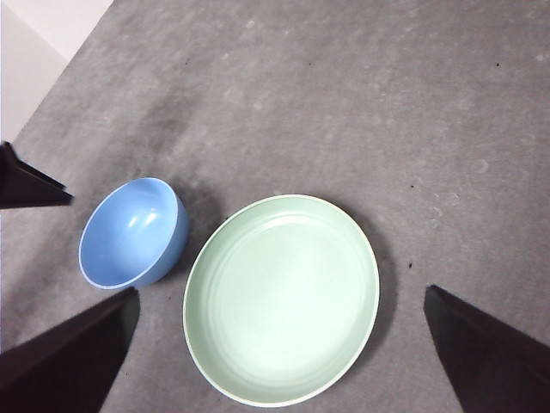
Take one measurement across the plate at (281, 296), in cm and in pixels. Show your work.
Actual size ≈ 19.0 cm
Edge pixels: (184, 301), (377, 301)
Apparent size = 377 - 184 = 193 px
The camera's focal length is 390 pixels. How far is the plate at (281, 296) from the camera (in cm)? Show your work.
Depth = focal length × actual size / apparent size = 390 × 19.0 / 193 = 38.4 cm
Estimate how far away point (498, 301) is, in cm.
31.4
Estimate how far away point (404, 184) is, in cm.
39.3
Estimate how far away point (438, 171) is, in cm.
38.6
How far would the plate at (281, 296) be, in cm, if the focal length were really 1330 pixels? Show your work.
Depth = focal length × actual size / apparent size = 1330 × 19.0 / 193 = 130.9 cm
